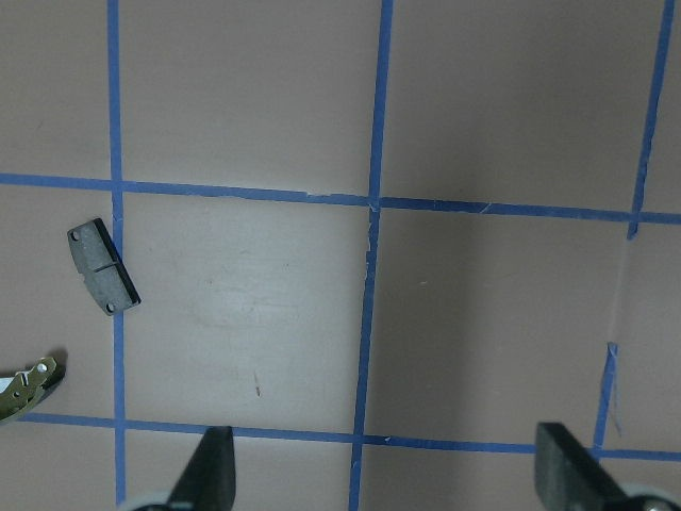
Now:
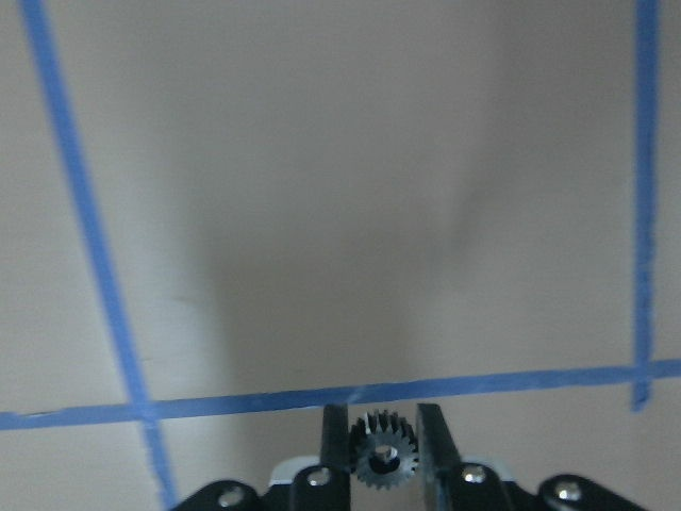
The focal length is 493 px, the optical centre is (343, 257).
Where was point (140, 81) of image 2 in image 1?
[418, 28]
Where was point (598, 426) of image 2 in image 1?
[609, 245]
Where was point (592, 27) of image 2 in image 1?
[631, 36]
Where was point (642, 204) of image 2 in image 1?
[645, 126]
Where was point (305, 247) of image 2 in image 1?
[478, 123]
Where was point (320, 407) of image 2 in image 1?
[467, 212]
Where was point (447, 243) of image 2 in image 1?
[548, 131]
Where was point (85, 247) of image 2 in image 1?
[369, 106]
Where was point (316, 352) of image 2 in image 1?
[471, 180]
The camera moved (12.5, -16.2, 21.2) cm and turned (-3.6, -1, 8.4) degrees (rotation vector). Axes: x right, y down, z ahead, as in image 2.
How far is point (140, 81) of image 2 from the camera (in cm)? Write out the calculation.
Same point in image 1: (418, 28)
Lens distortion: small
Corrected for the turn = (418, 28) rotated by (3.6, 1, -8.4) degrees = (392, -21)
Shift in x = 392 − 140 = 252 px
Pixels from centre = 392 − 343 = 49 px
Depth = (focal length × move right − pixels from centre × move ahead) / shift = (493 × 12.5 − 49 × 21.2) / 252 = (6162.5 − 1038.8) / 252 = 5123.7 / 252 = 20.3 cm
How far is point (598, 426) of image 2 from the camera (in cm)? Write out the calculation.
Same point in image 1: (609, 245)
Lens distortion: small
Corrected for the turn = (609, 245) rotated by (3.6, 1, -8.4) degrees = (615, 174)
Shift in y = 174 − 426 = -252 px
Pixels from centre = 174 − 257 = -83 px
Depth = (focal length × move down − pixels from centre × move ahead) / shift = (493 × (-16.2) − (-83) × 21.2) / (-252) = (-7986.6 − (-1759.6)) / (-252) = -6227 / (-252) = 24.7 cm
